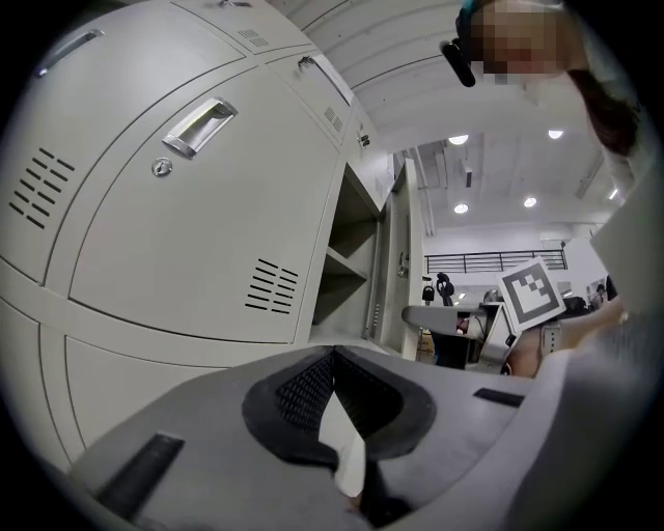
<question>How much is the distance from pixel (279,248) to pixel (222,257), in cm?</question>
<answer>~7.6 cm.</answer>
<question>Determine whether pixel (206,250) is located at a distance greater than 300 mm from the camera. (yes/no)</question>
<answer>No.</answer>
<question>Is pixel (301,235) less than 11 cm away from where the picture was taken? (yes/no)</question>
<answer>No.</answer>
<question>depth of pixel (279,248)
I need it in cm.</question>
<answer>~20.7 cm.</answer>
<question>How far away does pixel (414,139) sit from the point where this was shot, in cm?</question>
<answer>~117.9 cm.</answer>
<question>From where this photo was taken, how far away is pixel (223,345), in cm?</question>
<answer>~13.9 cm.</answer>
